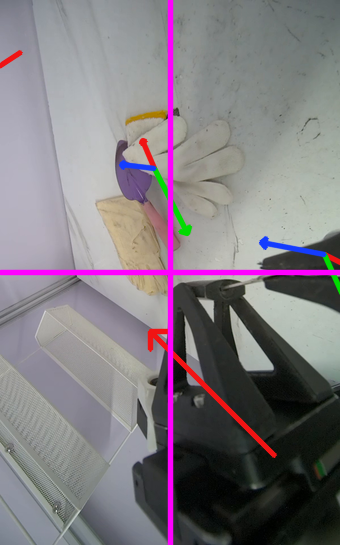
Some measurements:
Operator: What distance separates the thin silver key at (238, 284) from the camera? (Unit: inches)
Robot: 4.6 inches
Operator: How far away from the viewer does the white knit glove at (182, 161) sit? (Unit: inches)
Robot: 11.2 inches
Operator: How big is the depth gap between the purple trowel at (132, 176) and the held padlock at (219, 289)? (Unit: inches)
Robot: 8.6 inches
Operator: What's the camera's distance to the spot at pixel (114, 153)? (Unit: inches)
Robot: 14.1 inches
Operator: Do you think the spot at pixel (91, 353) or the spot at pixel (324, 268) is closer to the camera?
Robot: the spot at pixel (324, 268)
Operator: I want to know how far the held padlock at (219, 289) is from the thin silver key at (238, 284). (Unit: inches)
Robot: 0.5 inches
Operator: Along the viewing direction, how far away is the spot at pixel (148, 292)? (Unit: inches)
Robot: 19.7 inches
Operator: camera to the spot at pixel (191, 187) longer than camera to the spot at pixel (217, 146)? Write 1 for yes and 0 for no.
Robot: 1
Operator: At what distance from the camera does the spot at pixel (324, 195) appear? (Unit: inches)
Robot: 9.1 inches
